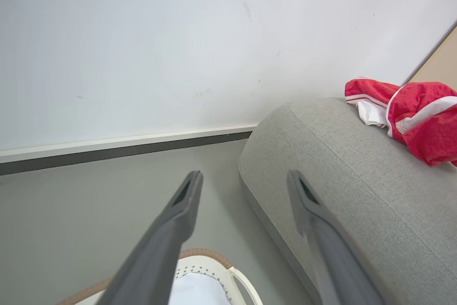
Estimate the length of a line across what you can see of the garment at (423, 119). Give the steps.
True span ≈ 13.2 cm
Opposite edges: (407, 146), (445, 85)
Span in the image = √((445 - 407)² + (146 - 85)²) = 72 px
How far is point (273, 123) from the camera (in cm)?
46.9
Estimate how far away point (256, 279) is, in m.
0.50
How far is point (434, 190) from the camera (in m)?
0.35
